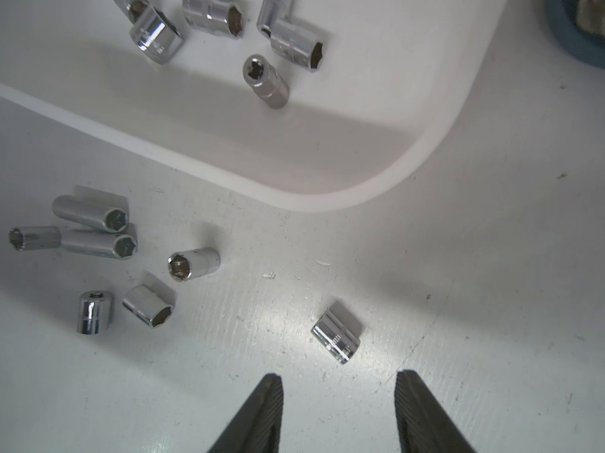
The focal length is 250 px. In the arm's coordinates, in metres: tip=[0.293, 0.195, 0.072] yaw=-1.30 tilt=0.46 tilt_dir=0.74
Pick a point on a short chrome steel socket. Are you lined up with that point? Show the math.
Short chrome steel socket: at (335, 338)
Where the gripper would land: (345, 319)
Offset right in the picture ≈ -0.006 m
Offset up in the picture ≈ -0.010 m
Picture right, in the arm's axes = (cos(yaw), sin(yaw)) = (cos(-1.30), sin(-1.30)) = (0.267, -0.964)
Picture up, in the arm's axes = (-sin(yaw), cos(yaw)) = (0.964, 0.267)
Move = offset right × picture right + offset up × picture up = -0.006 × (0.267, -0.964) + (-0.010) × (0.964, 0.267) = (-0.011, 0.003) m
Goal = tip + move = (0.293, 0.195) + (-0.011, 0.003) = (0.282, 0.198) m
Length of the move = √((-0.011)² + 0.003²) = 0.011 m
Lined up (within 0.02 m)? 0.011 < 0.02, so yes
